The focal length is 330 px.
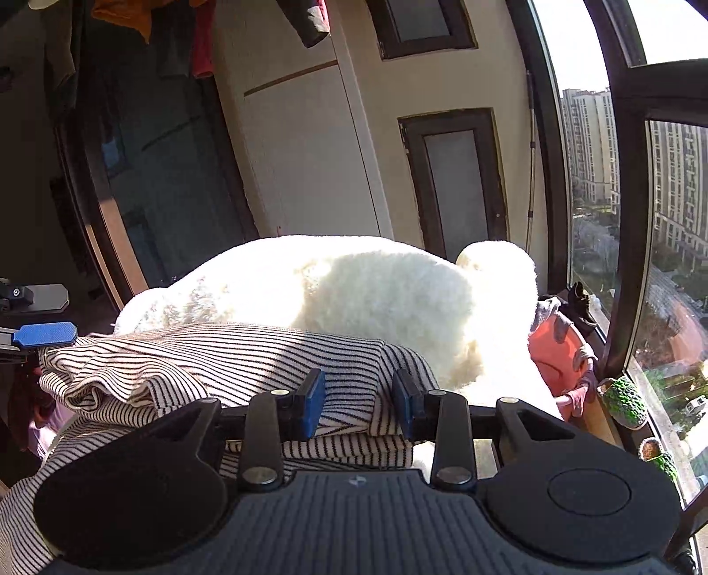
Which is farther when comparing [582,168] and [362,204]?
[362,204]

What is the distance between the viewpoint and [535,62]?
1043 mm

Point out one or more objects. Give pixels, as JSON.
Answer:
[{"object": "striped garment", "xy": [248, 362]}, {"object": "big white plush toy", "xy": [363, 301]}]

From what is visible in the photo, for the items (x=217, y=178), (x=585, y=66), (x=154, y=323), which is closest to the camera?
(x=154, y=323)

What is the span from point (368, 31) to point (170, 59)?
99.9cm

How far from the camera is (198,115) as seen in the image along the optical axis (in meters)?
1.360

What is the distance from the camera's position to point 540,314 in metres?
1.258

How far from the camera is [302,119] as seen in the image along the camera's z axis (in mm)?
1430

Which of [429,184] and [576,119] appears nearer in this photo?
[576,119]

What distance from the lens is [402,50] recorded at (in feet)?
3.978

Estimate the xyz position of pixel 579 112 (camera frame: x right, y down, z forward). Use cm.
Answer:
(88.9, -78.0, 94.4)

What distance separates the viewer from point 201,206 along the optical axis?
4.932 ft

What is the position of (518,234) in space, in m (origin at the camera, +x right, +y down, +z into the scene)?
(0.818, -0.361, 1.530)

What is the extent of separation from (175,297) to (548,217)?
5.489ft

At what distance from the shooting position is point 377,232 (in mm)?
1671

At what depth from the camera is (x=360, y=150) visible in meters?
1.478

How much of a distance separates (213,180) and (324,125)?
0.643m

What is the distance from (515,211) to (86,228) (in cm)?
183.1
